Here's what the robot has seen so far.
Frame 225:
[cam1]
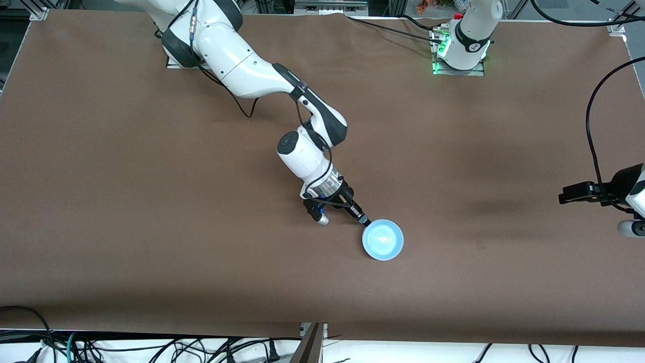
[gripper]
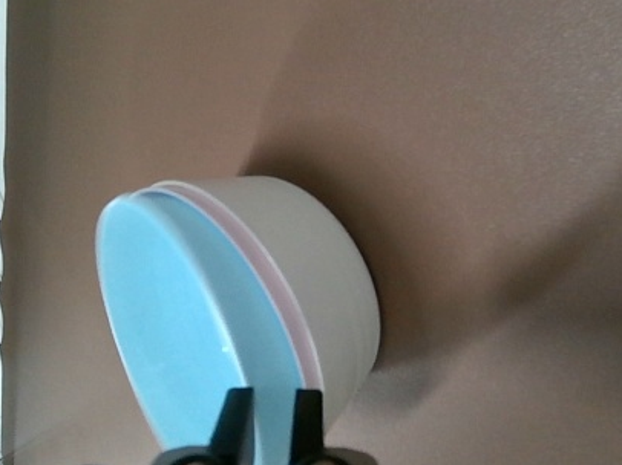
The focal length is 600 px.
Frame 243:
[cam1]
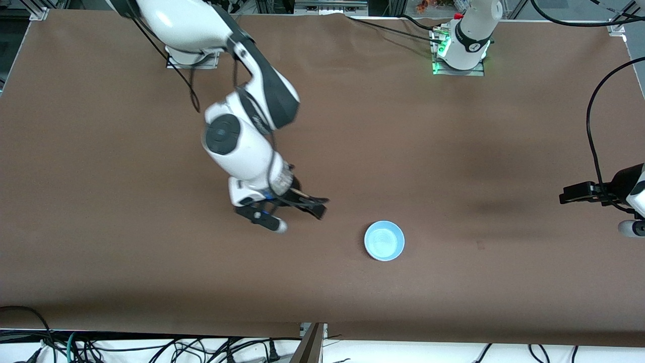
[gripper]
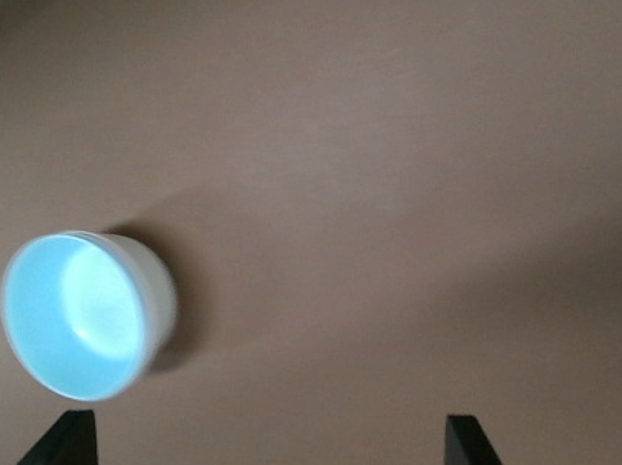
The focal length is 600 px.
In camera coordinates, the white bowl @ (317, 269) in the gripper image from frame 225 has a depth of 202 millimetres.
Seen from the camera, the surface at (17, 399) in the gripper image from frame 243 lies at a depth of 532 millimetres.
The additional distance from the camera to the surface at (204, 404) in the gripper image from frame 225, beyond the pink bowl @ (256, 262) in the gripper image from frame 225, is 81 millimetres.
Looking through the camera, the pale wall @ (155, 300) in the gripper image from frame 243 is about 411 millimetres away.
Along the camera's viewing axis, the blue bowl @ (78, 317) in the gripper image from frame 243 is 482 millimetres out.
